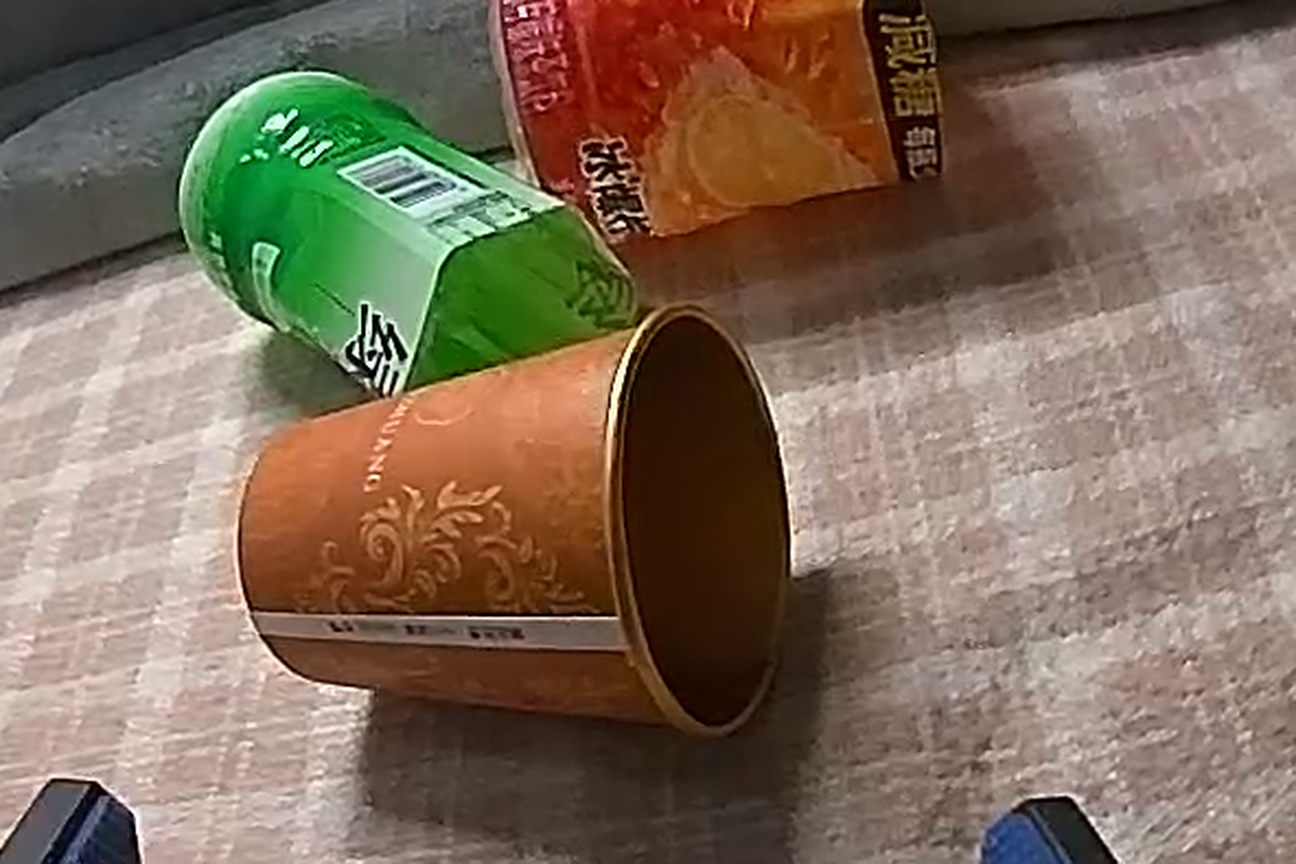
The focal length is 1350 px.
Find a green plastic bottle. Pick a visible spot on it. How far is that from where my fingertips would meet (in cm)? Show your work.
Where the fingertips would meet: pixel (557, 831), depth ≈ 12.9 cm
Green plastic bottle: pixel (325, 204), depth ≈ 29.5 cm
Ahead = object depth - fingertip depth = 29.5 - 12.9 = 16.6 cm
Right of the fingertips ≈ -5.0 cm
Down from the fingertips ≈ -9.3 cm
Total distance = √(ahead² + right² + down²) = √(16.6² + (-5.0)² + (-9.3)²) = 19.7 cm
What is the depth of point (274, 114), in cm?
32.3
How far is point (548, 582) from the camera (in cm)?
20.4
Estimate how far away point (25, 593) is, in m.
0.332
